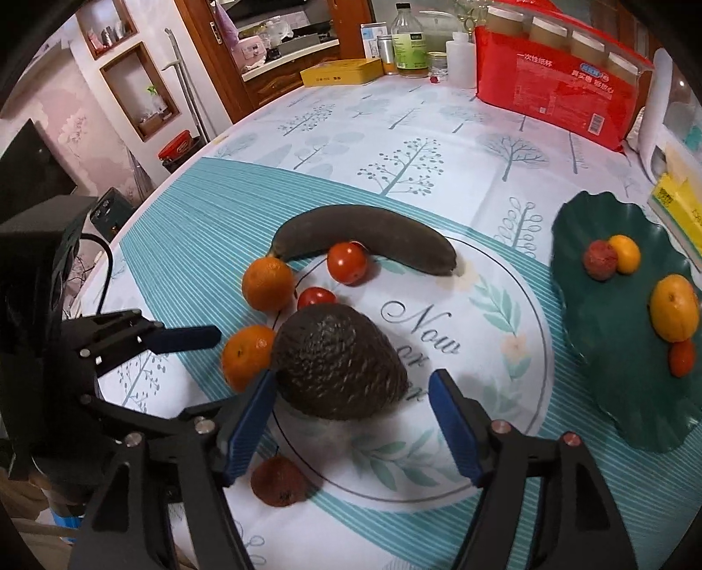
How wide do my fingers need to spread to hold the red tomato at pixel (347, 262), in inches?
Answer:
1.1 inches
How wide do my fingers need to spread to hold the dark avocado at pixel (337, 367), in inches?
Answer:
2.4 inches
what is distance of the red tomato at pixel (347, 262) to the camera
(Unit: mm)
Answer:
179 millimetres
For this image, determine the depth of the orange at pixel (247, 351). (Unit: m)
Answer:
0.144 metres
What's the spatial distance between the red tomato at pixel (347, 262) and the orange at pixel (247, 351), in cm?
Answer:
8.7 centimetres
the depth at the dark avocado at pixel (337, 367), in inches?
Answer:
4.6 inches
